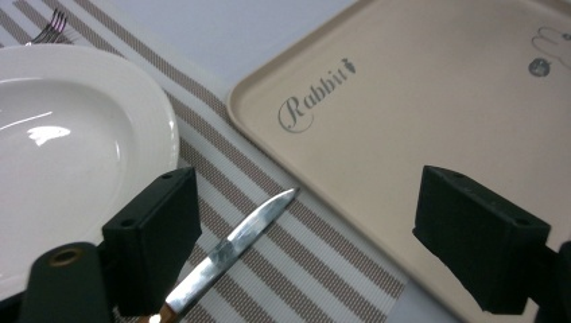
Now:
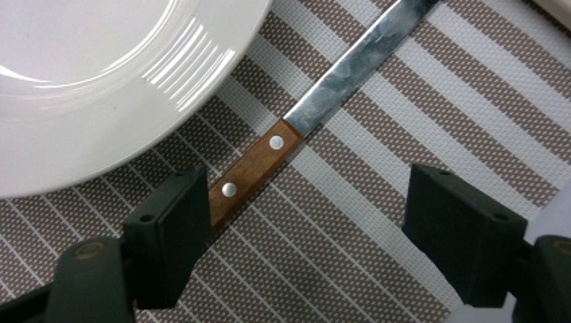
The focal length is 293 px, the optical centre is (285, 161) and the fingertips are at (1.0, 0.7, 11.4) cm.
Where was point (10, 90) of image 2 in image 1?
out of view
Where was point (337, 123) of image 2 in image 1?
[207, 299]
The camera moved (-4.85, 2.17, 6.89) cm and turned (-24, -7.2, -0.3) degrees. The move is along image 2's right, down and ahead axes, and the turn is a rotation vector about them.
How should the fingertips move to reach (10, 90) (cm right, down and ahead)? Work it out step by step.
Match in image 1: out of view, so can't triangulate
Estimated depth ≈ 13.0 cm
Right of the camera = (x − centre x) × depth ÷ focal length = (10 − 285) × 13.0 ÷ 293 = -12.2 cm
Down from the camera = (y − centre y) × depth ÷ focal length = (90 − 161) × 13.0 ÷ 293 = -3.2 cm
Offset = (right, down, depth) − fingertips = (-12.2, -3.2, 13.0) − (1.0, 0.7, 11.4) = (-13.2, -3.9, 1.6) cm
Between the fingers? no
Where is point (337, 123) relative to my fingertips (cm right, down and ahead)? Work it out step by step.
Match in image 1: (207, 299)
Lens distortion: small
Corrected for the turn = (207, 299) rotated by (24, 7.2, 0.3) degrees = (251, 165)
Parallax in x = 251 − 337 = -86 px
Pixels from centre = 251 − 285 = -34 px
Depth = (focal length × move right − pixels from centre × move ahead) ÷ parallax = (293 × (-4.85) − (-34) × 6.89) ÷ (-86) = (-1421.05 − (-234.26)) ÷ (-86) = -1186.79 ÷ (-86) = 13.8 cm
Right of the camera = (x − centre x) × depth ÷ focal length = (337 − 285) × 13.8 ÷ 293 = 2.4 cm
Down from the camera = (y − centre y) × depth ÷ focal length = (123 − 161) × 13.8 ÷ 293 = -1.8 cm
Offset = (right, down, depth) − fingertips = (2.4, -1.8, 13.8) − (1.0, 0.7, 11.4) = (1.4, -2.5, 2.4) cm
Between the fingers? no
